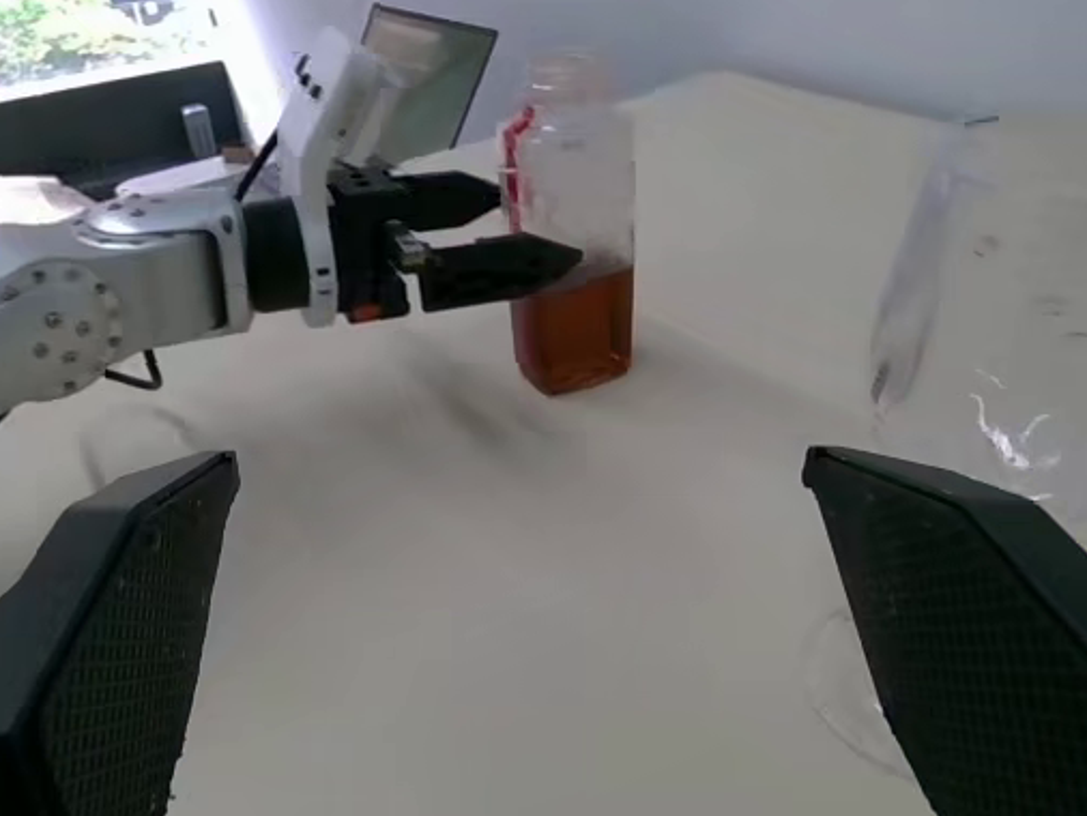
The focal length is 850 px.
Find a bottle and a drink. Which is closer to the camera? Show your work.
Bottle: at (570, 144), depth ≈ 34.5 cm
Drink: at (570, 331), depth ≈ 39.7 cm
Depths: 34.5 < 39.7
Closer: bottle
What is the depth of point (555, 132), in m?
0.34
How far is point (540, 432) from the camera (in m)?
0.39
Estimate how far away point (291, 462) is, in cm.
39.3
